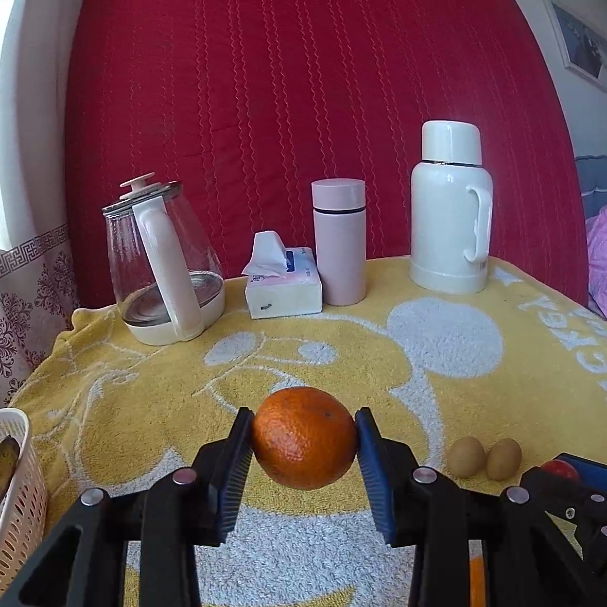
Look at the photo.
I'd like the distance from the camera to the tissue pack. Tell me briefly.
380 mm or so.
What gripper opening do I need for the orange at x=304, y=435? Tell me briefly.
Around 36 mm, I'd say.
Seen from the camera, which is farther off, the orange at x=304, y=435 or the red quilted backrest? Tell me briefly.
That's the red quilted backrest.
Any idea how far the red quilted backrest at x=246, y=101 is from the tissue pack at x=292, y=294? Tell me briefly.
Approximately 638 mm.
